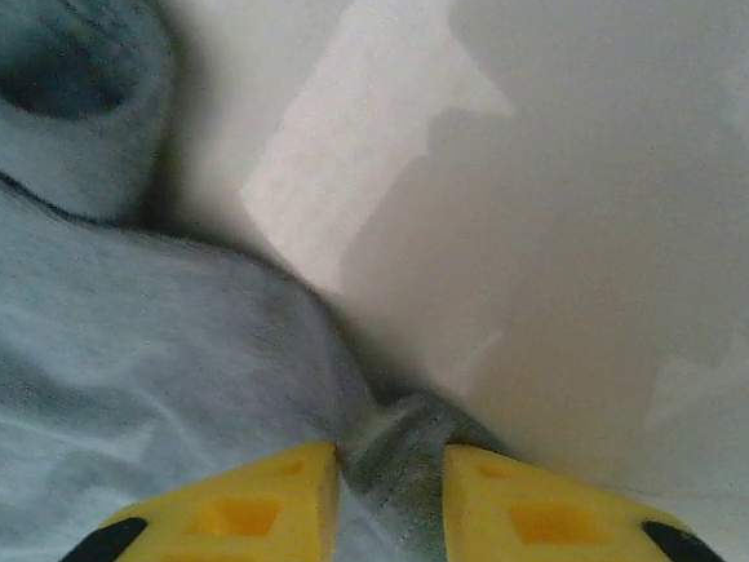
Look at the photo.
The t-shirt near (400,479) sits 0.4 inches from the gripper's fingertips.
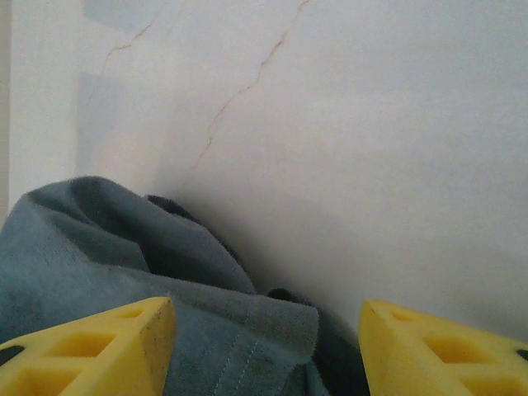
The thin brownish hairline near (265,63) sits 4.3 inches from the gripper's fingertips.
